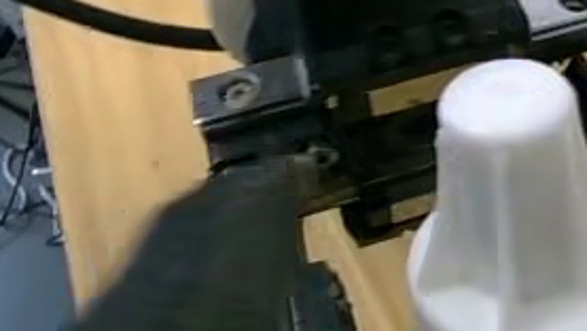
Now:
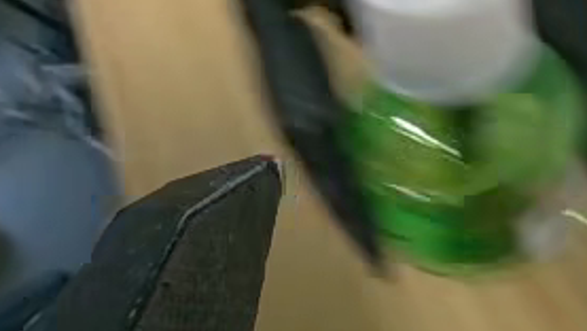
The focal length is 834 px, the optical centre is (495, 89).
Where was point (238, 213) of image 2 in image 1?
on the gripper
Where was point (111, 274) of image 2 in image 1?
on the gripper
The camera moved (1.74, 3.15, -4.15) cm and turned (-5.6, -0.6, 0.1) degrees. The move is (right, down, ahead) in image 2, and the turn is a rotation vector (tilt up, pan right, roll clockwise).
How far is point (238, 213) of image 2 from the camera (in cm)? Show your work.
In image 1: it moves with the camera, so can't triangulate
Depth ≈ 8.9 cm
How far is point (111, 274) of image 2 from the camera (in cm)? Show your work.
In image 1: it moves with the camera, so can't triangulate
Depth ≈ 7.0 cm
